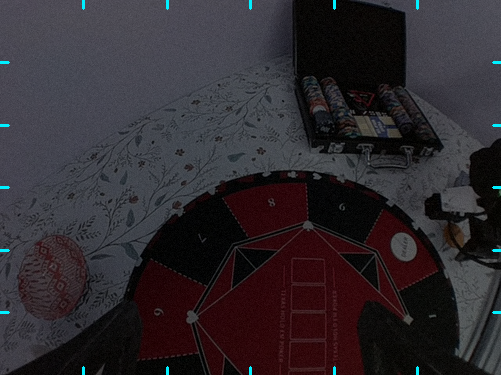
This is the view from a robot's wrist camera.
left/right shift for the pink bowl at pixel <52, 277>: 28 cm left
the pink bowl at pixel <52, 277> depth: 30 cm
